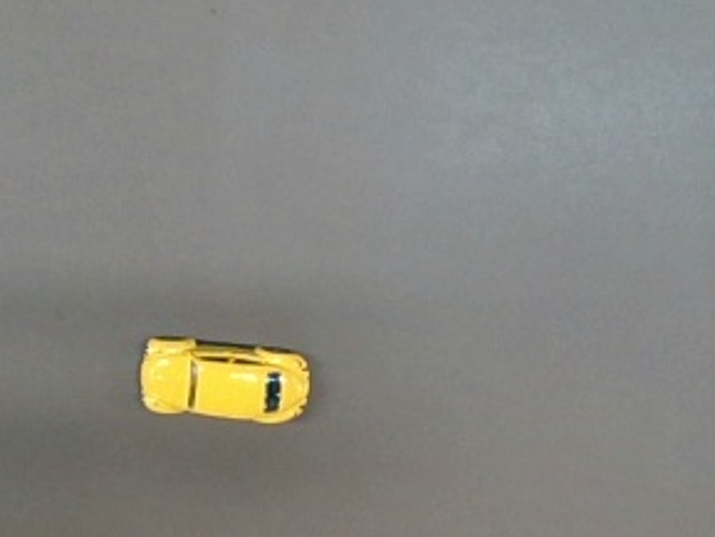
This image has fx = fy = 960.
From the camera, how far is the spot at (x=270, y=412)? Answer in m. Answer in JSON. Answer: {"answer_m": 0.583}
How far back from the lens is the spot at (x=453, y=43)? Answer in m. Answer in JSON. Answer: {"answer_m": 0.595}
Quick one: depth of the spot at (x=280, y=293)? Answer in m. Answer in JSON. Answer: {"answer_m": 0.612}
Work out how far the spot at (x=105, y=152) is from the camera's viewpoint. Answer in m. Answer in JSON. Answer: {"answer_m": 0.610}
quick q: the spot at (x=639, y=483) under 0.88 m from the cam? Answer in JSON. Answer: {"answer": true}
